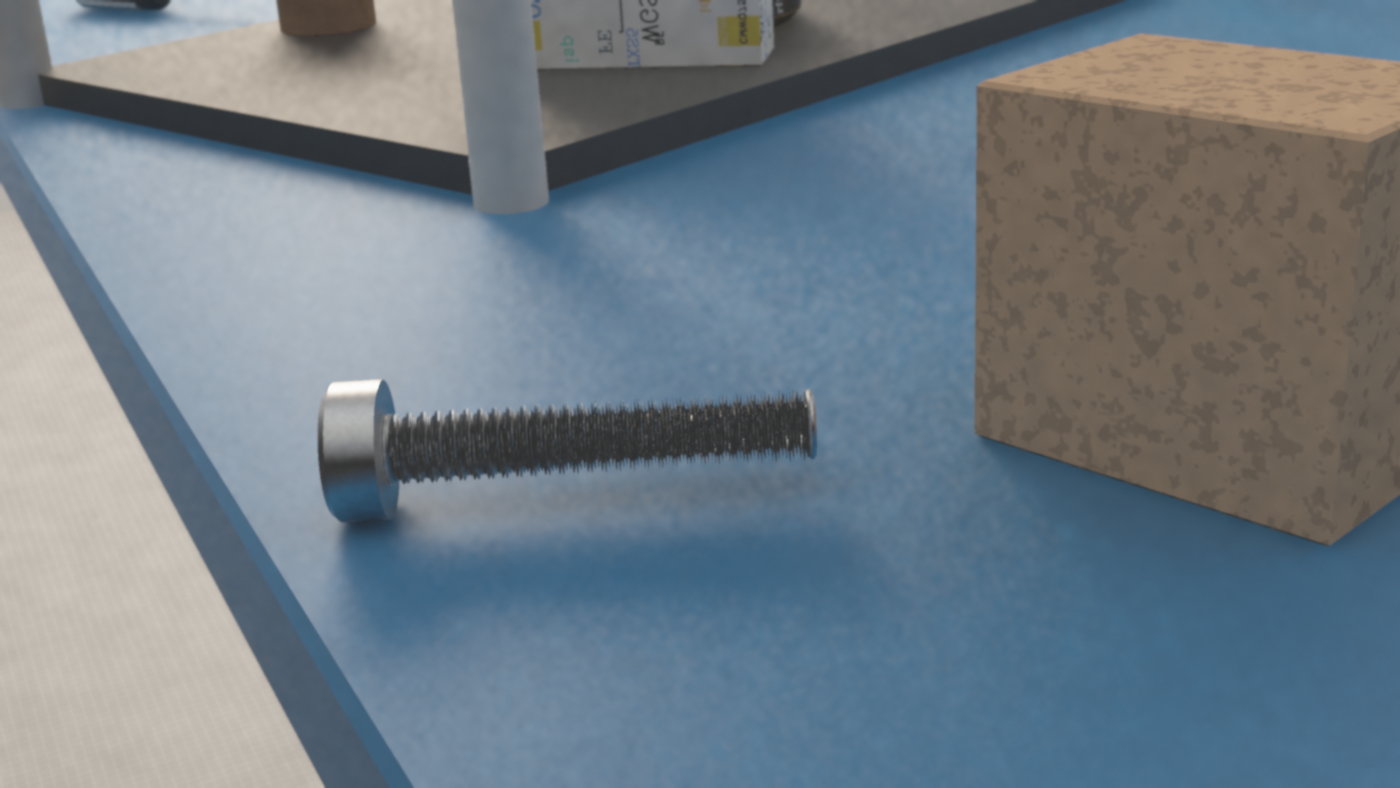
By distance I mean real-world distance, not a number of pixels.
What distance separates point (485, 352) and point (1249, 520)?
0.158m

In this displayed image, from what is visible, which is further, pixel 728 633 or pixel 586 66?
pixel 586 66

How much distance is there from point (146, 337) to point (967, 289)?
178 millimetres

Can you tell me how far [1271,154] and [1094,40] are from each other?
1.269ft

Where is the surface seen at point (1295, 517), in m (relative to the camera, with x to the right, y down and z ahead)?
(0.089, 0.018, 0.256)

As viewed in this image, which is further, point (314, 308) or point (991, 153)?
point (314, 308)

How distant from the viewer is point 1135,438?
0.895ft

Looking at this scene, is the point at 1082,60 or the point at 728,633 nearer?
the point at 728,633

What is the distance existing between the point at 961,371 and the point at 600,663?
0.390 feet

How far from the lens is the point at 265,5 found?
790mm

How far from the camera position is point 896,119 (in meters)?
0.517

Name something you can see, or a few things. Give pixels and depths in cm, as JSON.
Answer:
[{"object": "bolt", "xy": [524, 440], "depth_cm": 27.4}]

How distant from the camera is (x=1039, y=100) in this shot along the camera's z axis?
0.875ft

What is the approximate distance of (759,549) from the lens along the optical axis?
0.864 feet

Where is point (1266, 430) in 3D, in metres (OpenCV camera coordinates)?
(0.084, 0.005, 0.255)

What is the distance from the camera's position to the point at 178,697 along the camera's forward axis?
57.19 inches

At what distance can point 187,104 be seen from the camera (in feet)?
1.783

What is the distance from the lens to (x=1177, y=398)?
10.42 inches
